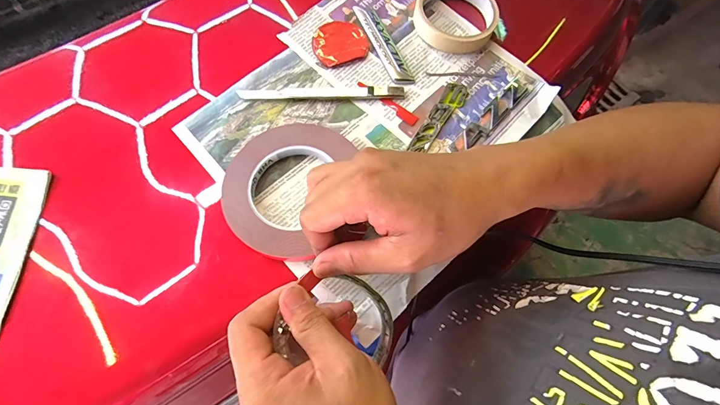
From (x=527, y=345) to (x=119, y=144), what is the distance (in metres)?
0.393

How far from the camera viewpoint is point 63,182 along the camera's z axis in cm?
32.1

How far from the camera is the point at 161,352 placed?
276 mm

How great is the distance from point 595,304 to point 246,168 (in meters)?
0.294

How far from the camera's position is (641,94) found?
1.863 m

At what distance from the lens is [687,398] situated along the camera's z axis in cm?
17.2

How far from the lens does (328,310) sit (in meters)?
0.252

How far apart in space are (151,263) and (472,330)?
0.943ft

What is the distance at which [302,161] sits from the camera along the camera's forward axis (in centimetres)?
33.2

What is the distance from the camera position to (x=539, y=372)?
0.244 meters

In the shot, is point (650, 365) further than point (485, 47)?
No

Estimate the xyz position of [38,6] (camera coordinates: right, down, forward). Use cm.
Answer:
(-33.1, -20.2, 36.8)

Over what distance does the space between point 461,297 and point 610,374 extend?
0.185 meters

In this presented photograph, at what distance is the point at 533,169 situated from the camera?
234 millimetres

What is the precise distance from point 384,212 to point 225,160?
19.2 cm

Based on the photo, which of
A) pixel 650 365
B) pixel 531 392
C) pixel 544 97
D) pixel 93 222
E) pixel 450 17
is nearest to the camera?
pixel 650 365

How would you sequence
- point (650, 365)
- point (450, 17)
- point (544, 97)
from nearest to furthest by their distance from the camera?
point (650, 365) → point (544, 97) → point (450, 17)

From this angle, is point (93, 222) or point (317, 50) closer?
point (93, 222)

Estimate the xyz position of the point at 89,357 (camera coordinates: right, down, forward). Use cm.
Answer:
(-21.1, 12.1, 27.7)

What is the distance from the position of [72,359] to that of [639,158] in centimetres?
45.6

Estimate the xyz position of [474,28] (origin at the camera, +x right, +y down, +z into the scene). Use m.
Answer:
(0.127, -0.194, 0.396)

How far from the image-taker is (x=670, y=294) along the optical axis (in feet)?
0.704

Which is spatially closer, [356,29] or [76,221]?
[76,221]
